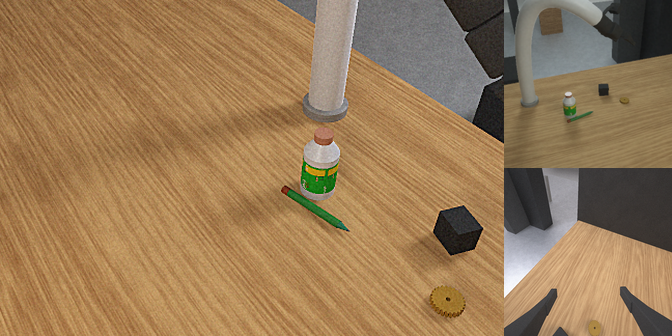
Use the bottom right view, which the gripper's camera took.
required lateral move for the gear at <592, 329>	Right.
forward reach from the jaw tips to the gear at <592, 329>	15.2 centimeters.
